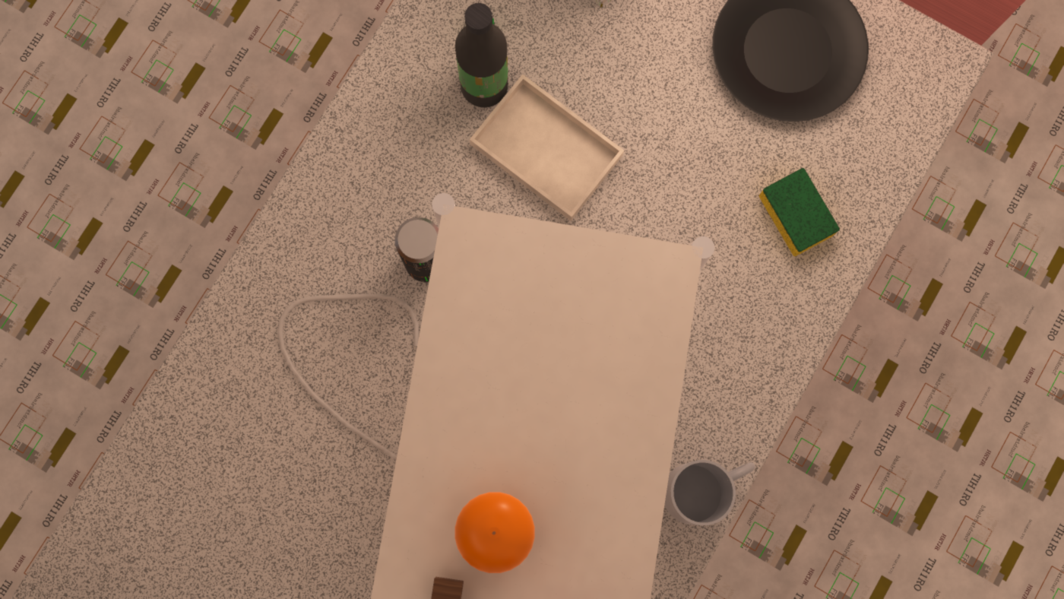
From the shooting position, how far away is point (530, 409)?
1.069 metres

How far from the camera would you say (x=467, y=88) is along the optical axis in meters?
1.599

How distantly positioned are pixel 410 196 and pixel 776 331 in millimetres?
479

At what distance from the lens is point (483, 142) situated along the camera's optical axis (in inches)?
64.59

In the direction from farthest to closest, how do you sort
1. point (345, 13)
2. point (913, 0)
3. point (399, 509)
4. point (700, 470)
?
point (345, 13), point (913, 0), point (700, 470), point (399, 509)

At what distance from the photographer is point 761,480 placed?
91.22 inches

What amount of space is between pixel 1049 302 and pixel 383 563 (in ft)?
5.573

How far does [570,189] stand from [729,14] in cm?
30.0

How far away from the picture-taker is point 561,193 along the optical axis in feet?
5.351

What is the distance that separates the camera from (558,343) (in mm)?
1078

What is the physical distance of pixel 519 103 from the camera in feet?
5.410

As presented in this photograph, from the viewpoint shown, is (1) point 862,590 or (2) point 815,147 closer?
(2) point 815,147

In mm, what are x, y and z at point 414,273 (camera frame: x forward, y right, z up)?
(1559, -139, 31)

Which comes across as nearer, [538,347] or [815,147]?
[538,347]

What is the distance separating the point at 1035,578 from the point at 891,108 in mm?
1053

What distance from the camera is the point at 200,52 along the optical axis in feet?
7.986

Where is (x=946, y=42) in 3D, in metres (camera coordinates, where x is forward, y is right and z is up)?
(1.669, 0.524, 0.324)

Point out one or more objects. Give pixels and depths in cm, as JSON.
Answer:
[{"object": "can", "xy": [417, 246], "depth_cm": 148.5}, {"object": "plate", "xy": [790, 55], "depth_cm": 166.1}]
